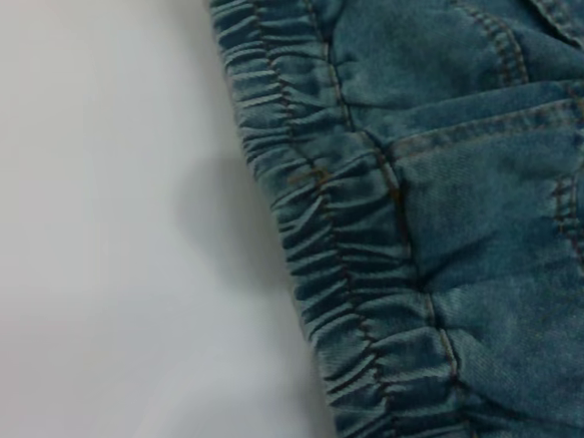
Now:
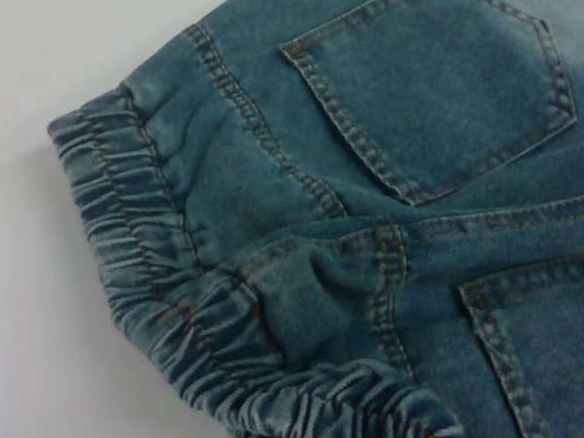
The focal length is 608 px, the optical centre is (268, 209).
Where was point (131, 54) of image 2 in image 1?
out of view
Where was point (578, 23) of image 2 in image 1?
out of view
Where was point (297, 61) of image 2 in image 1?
out of view
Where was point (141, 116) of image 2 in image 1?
out of view
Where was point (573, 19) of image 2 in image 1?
out of view
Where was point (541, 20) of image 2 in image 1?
out of view
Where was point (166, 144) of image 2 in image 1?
out of view
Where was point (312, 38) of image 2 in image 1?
out of view
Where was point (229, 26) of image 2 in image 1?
out of view
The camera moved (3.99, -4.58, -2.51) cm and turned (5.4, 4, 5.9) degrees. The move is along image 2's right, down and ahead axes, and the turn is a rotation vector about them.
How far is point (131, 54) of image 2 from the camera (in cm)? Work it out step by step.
In image 1: out of view, so can't triangulate
Depth ≈ 32.8 cm
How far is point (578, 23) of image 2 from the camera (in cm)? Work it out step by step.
In image 1: out of view, so can't triangulate
Depth ≈ 33.2 cm
